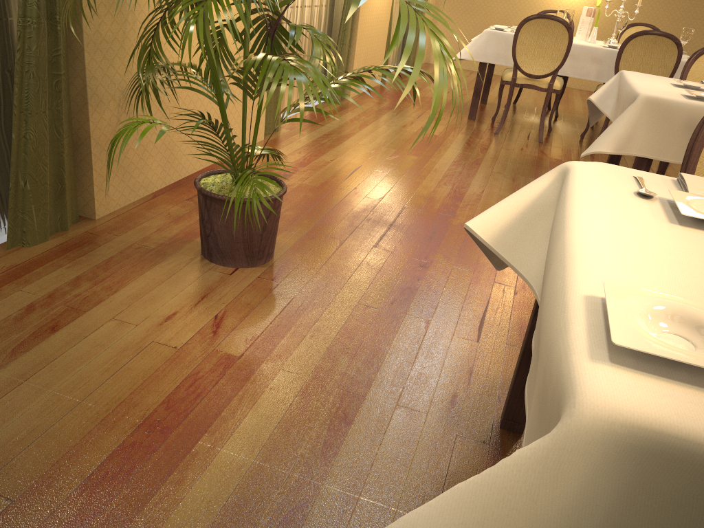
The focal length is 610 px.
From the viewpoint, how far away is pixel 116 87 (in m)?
2.49

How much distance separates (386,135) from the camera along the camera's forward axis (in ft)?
14.9

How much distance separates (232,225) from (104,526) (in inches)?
47.5

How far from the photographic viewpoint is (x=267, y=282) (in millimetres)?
2268

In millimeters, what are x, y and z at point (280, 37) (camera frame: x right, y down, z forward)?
(-285, -899, 2419)

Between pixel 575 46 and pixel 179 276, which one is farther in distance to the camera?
pixel 575 46

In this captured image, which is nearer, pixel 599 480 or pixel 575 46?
pixel 599 480

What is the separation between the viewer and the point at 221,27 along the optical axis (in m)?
1.59

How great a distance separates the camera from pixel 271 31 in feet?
6.85

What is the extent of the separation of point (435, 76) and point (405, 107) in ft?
13.3

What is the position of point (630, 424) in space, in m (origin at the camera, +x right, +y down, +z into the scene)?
(0.25, 0.15, 0.55)

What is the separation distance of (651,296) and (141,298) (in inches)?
67.0

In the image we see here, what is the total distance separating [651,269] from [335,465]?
35.8 inches

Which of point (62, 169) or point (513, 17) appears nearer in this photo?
point (62, 169)

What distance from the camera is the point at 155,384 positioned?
5.47 ft

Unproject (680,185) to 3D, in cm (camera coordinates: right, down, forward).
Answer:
(71, -17, 131)

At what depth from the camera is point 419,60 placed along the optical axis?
1.63 m

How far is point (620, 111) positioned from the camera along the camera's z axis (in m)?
2.98

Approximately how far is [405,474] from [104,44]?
1.96 m

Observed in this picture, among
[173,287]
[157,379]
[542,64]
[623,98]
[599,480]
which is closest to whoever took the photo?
[599,480]

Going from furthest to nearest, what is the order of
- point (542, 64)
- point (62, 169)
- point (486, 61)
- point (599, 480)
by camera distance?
1. point (486, 61)
2. point (542, 64)
3. point (62, 169)
4. point (599, 480)

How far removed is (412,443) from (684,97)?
6.87 ft

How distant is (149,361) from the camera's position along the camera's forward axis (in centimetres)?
176
